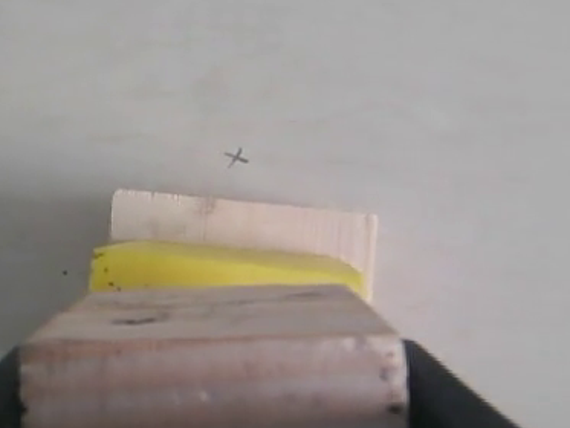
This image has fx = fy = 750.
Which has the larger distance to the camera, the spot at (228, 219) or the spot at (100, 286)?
spot at (228, 219)

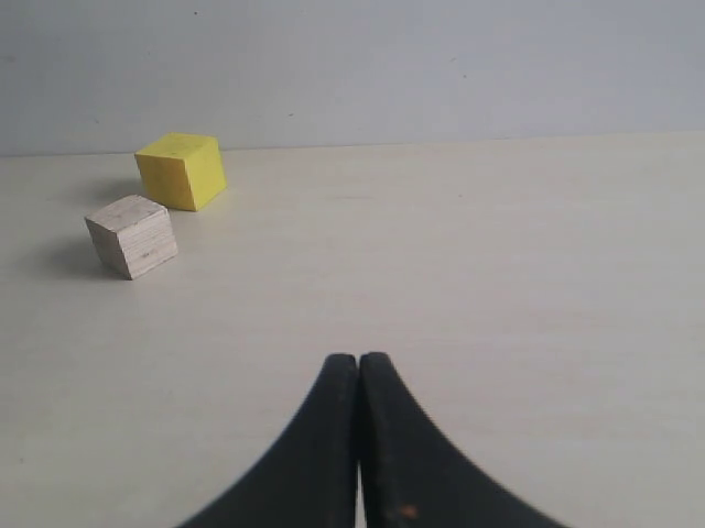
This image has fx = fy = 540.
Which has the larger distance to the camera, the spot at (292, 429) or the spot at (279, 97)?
spot at (279, 97)

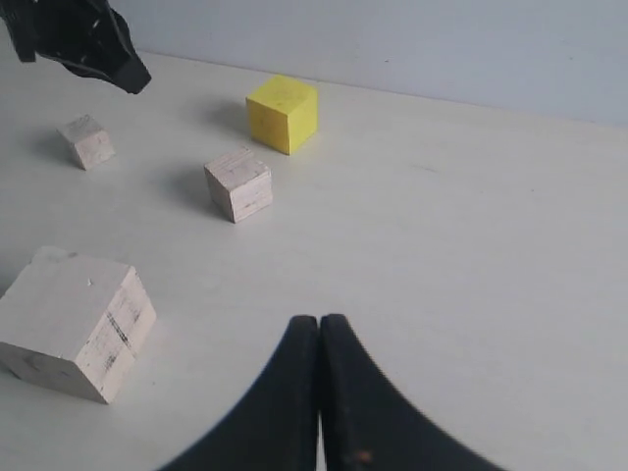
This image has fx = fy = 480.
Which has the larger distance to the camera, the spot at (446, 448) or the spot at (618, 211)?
spot at (618, 211)

